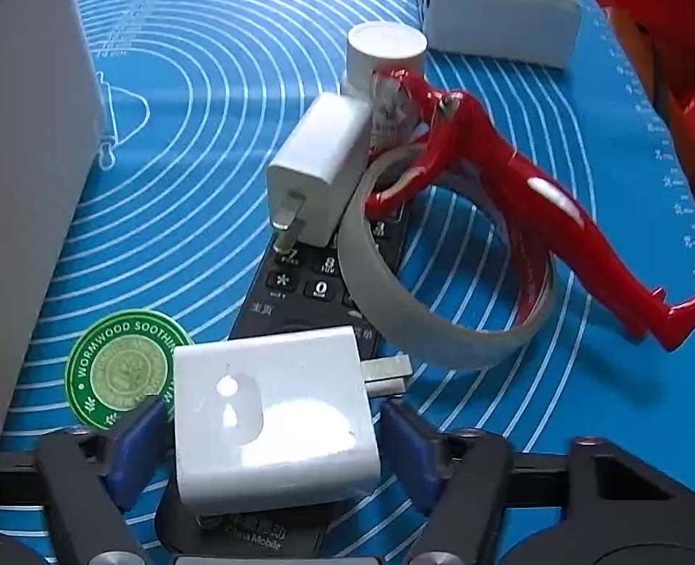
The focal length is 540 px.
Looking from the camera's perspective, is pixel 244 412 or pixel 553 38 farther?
pixel 553 38

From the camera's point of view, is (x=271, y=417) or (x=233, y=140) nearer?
(x=271, y=417)

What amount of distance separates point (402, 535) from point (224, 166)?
0.584 ft

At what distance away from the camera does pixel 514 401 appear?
0.634ft

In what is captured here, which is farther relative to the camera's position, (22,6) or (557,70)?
(557,70)

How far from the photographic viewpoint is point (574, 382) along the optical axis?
19.8 cm

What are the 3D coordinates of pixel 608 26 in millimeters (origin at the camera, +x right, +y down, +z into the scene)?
(200, -188, 343)

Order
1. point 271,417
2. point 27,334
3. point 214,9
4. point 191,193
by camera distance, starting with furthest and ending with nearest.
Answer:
point 214,9, point 191,193, point 27,334, point 271,417

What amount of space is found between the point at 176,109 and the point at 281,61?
68 mm

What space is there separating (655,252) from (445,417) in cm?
13.7

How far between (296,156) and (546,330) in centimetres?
11.9

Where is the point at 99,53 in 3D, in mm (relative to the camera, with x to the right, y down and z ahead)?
(-156, -149, 304)

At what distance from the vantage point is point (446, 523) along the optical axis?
0.228ft

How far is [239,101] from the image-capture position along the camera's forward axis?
276mm

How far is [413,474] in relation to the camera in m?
0.100

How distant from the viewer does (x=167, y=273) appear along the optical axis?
217mm

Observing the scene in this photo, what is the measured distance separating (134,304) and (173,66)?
163 mm

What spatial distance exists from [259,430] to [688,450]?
6.81 inches

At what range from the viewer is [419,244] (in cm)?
22.8

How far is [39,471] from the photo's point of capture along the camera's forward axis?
0.248 ft

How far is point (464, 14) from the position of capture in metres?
0.276

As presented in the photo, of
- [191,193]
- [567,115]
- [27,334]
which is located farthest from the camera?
[567,115]

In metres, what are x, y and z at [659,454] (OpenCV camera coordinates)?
(0.125, 0.066, 0.183)
